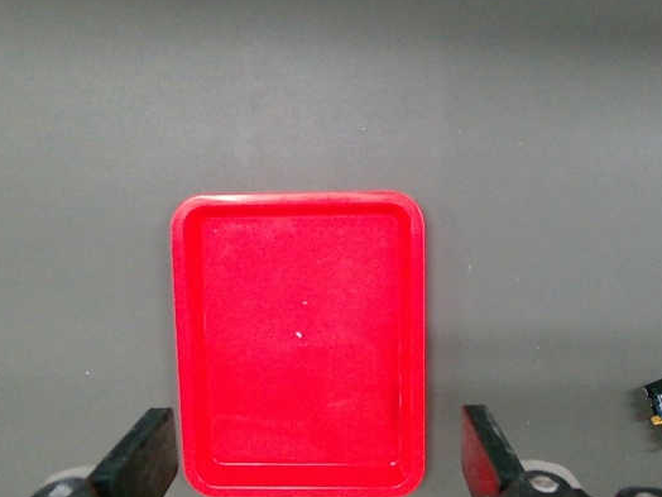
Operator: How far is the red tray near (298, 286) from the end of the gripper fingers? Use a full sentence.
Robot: The red tray near (298, 286) sits 38.0 cm from the gripper's fingertips.
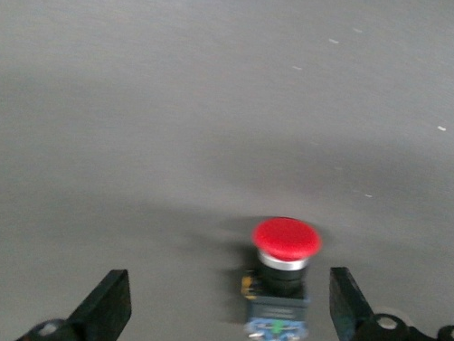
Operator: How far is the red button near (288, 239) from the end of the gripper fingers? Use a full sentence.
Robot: The red button near (288, 239) sits 5.2 cm from the gripper's fingertips.
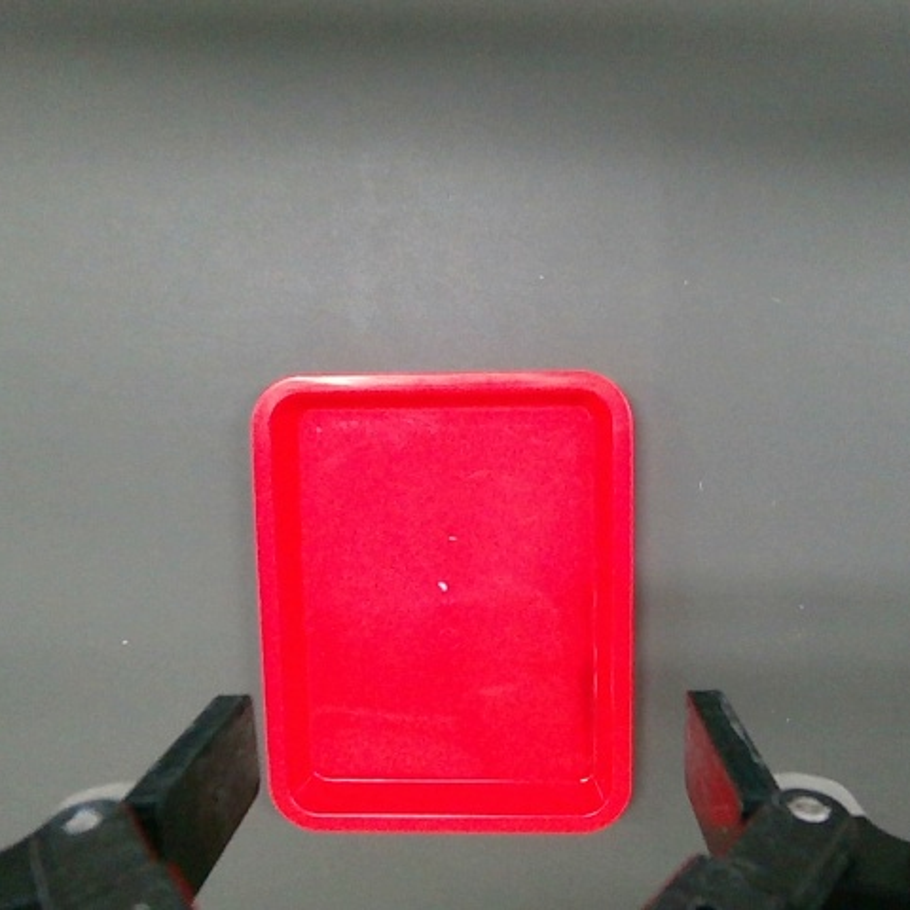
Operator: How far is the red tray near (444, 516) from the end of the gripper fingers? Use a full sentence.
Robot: The red tray near (444, 516) sits 37.9 cm from the gripper's fingertips.
